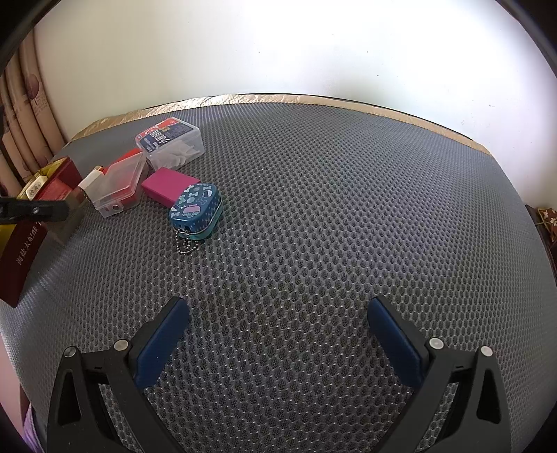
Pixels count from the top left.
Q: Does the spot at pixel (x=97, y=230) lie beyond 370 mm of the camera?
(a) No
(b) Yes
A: a
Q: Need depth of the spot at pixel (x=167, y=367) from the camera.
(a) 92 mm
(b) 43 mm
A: a
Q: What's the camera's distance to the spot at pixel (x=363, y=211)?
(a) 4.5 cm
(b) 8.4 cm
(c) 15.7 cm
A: c
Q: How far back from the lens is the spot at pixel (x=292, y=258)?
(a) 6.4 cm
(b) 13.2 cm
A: b
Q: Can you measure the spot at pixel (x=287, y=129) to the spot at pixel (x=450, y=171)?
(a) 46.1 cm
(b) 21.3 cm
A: b
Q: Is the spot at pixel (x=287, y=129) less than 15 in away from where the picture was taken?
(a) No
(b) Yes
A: b
